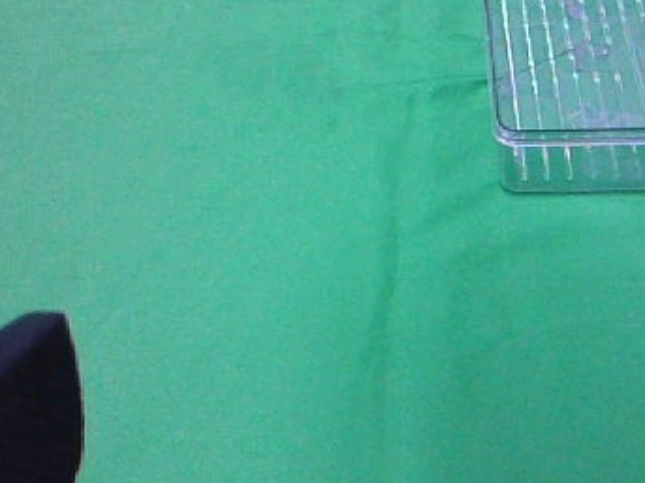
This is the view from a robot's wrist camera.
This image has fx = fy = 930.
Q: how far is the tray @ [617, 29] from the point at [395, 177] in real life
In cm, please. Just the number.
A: 16
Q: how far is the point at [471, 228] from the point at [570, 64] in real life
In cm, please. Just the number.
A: 12
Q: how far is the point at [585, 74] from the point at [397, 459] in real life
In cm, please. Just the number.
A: 23
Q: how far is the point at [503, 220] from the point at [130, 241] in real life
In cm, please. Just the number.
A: 17
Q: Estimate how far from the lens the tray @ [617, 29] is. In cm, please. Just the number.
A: 49
